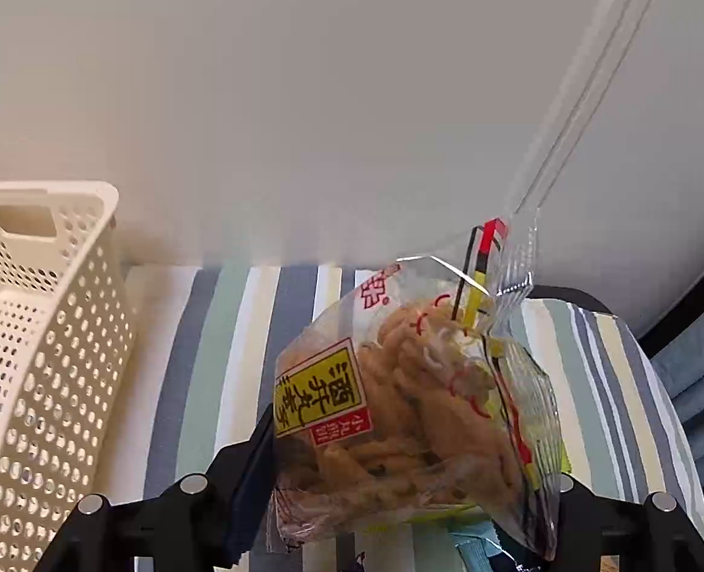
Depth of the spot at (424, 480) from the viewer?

7.1 cm

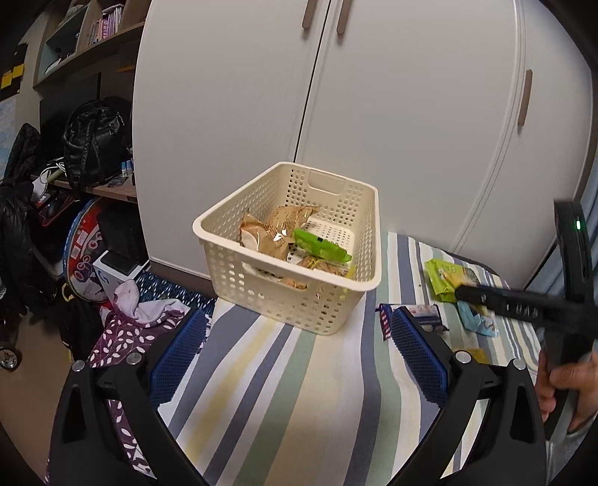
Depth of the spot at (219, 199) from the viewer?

52.4 cm

